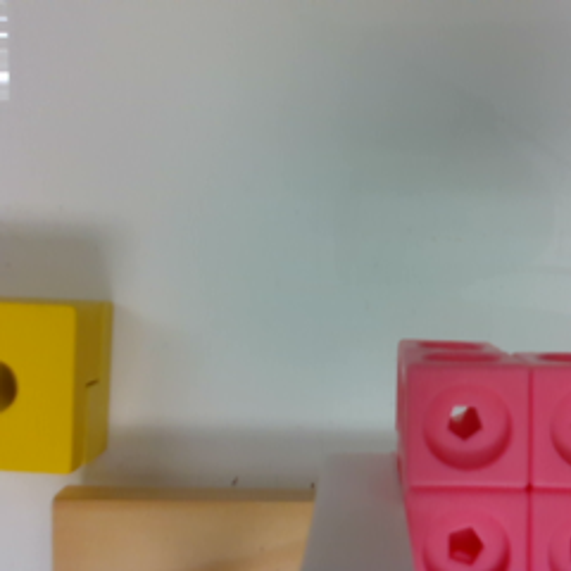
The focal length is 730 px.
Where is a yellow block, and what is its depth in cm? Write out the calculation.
Position in the image: (53, 341)
Edges: (55, 303), (55, 472)
Apparent size = 472 - 303 = 169 px
Physical size ≈ 5.0 cm
Depth = focal length × physical size / apparent size = 730 × 5.0 / 169 = 21.6 cm
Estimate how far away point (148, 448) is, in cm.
24.5
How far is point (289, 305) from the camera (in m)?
0.244
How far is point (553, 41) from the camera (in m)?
0.242
